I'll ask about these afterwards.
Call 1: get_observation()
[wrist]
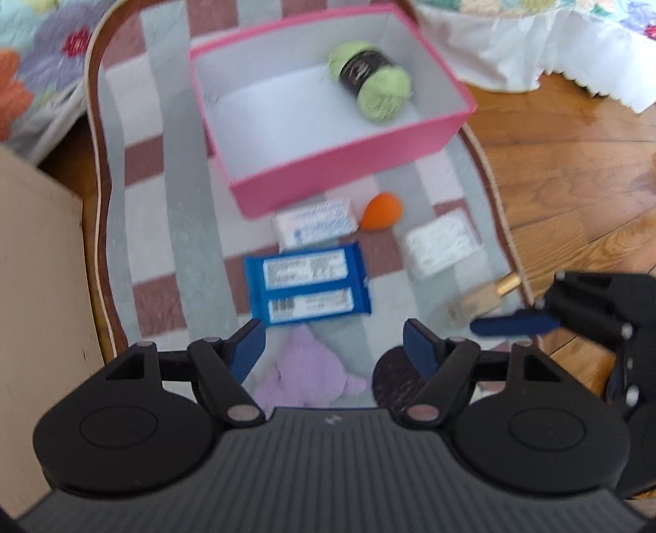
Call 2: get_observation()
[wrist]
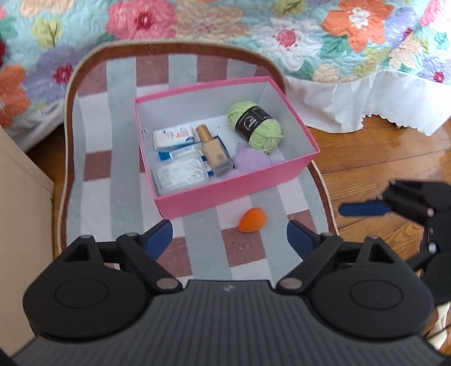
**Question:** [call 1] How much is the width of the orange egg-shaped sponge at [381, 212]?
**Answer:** 54 mm

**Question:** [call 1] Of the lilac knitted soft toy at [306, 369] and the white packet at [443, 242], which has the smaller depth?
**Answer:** the lilac knitted soft toy

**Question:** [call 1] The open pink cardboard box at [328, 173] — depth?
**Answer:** 313 mm

